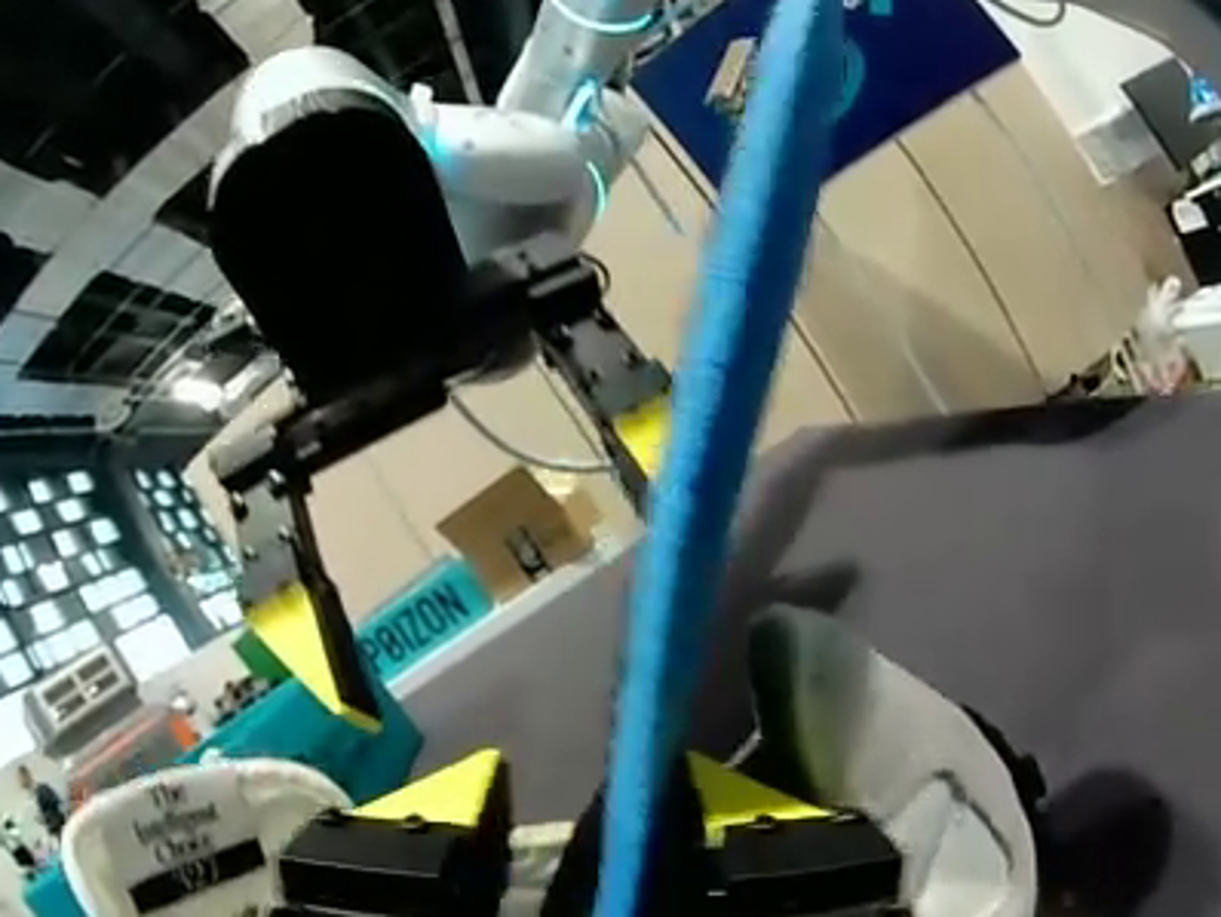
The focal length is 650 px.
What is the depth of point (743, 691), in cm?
36.2
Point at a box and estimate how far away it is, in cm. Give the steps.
Location: (513, 532)
Edges: (484, 488), (548, 574)
Apparent size = √((548 − 484)² + (574 − 488)²) = 107 px
Actual size ≈ 26.8 cm
Depth = focal length × actual size ÷ apparent size = 650 × 26.8 ÷ 107 = 162.8 cm
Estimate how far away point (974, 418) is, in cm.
50.5
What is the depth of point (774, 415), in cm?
217.1
